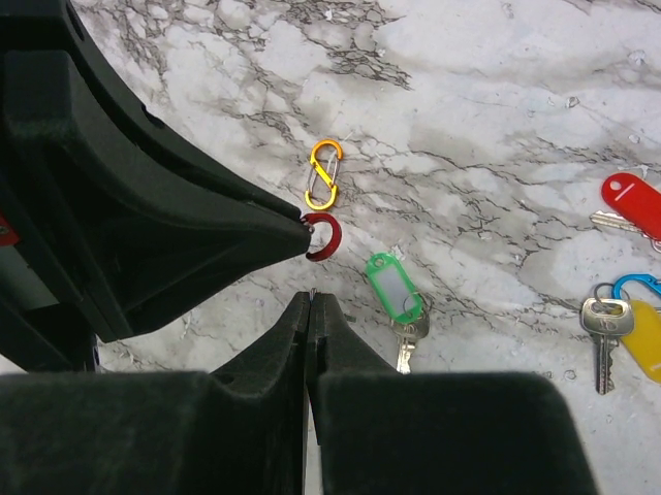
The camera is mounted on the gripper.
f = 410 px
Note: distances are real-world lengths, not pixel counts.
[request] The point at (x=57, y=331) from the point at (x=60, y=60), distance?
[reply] 73 millimetres
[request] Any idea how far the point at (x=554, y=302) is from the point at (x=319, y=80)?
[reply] 219 millimetres
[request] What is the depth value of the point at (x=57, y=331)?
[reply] 112 millimetres
